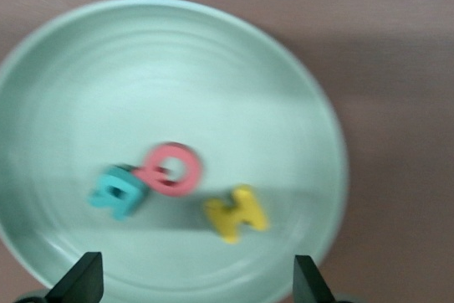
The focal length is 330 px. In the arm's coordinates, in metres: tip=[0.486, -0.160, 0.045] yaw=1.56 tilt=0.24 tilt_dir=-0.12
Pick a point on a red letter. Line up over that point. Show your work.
Red letter: at (170, 171)
Where the gripper would land: (204, 221)
Offset right in the picture ≈ -0.019 m
Offset up in the picture ≈ 0.036 m
Picture right, in the arm's axes = (cos(yaw), sin(yaw)) = (cos(1.56), sin(1.56)) = (0.011, 1.000)
Picture up, in the arm's axes = (-sin(yaw), cos(yaw)) = (-1.000, 0.011)
Move = offset right × picture right + offset up × picture up = -0.019 × (0.011, 1.000) + 0.036 × (-1.000, 0.011) = (-0.036, -0.019) m
New position = tip + move = (0.486, -0.160) + (-0.036, -0.019) = (0.450, -0.179) m
Length of the move = √((-0.036)² + (-0.019)²) = 0.041 m
Lined up before the move (within 0.02 m)? 0.041 ≥ 0.02, so no
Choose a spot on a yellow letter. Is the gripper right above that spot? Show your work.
Yellow letter: at (237, 213)
Where the gripper would land: (204, 221)
Offset right in the picture ≈ 0.021 m
Offset up in the picture ≈ 0.010 m
Picture right, in the arm's axes = (cos(yaw), sin(yaw)) = (cos(1.56), sin(1.56)) = (0.011, 1.000)
Picture up, in the arm's axes = (-sin(yaw), cos(yaw)) = (-1.000, 0.011)
Move = offset right × picture right + offset up × picture up = 0.021 × (0.011, 1.000) + 0.010 × (-1.000, 0.011) = (-0.010, 0.021) m
New position = tip + move = (0.486, -0.160) + (-0.010, 0.021) = (0.476, -0.139) m
Length of the move = √((-0.010)² + 0.021²) = 0.023 m
Lined up (within 0.02 m)? 0.023 ≥ 0.02, so no
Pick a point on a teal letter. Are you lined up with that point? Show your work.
Teal letter: at (119, 192)
Where the gripper would land: (204, 221)
Offset right in the picture ≈ -0.050 m
Offset up in the picture ≈ 0.025 m
Picture right, in the arm's axes = (cos(yaw), sin(yaw)) = (cos(1.56), sin(1.56)) = (0.011, 1.000)
Picture up, in the arm's axes = (-sin(yaw), cos(yaw)) = (-1.000, 0.011)
Move = offset right × picture right + offset up × picture up = -0.050 × (0.011, 1.000) + 0.025 × (-1.000, 0.011) = (-0.026, -0.050) m
New position = tip + move = (0.486, -0.160) + (-0.026, -0.050) = (0.460, -0.210) m
Length of the move = √((-0.026)² + (-0.050)²) = 0.056 m
Lined up (within 0.02 m)? 0.056 ≥ 0.02, so no
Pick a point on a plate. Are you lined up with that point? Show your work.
Plate: at (158, 70)
Where the gripper would land: (204, 221)
Offset right in the picture ≈ -0.022 m
Offset up in the picture ≈ 0.096 m
Picture right, in the arm's axes = (cos(yaw), sin(yaw)) = (cos(1.56), sin(1.56)) = (0.011, 1.000)
Picture up, in the arm's axes = (-sin(yaw), cos(yaw)) = (-1.000, 0.011)
Move = offset right × picture right + offset up × picture up = -0.022 × (0.011, 1.000) + 0.096 × (-1.000, 0.011) = (-0.096, -0.021) m
New position = tip + move = (0.486, -0.160) + (-0.096, -0.021) = (0.390, -0.181) m
Length of the move = √((-0.096)² + (-0.021)²) = 0.098 m
Lined up (within 0.02 m)? 0.098 ≥ 0.02, so no
